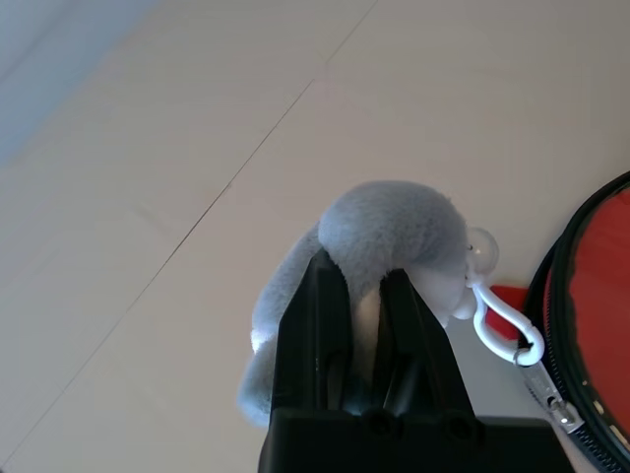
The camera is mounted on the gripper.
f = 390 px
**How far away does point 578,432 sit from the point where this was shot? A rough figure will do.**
Roughly 6 inches.

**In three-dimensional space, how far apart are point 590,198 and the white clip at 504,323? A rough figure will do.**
Roughly 3 inches.

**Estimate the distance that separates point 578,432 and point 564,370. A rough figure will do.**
Roughly 1 inch.

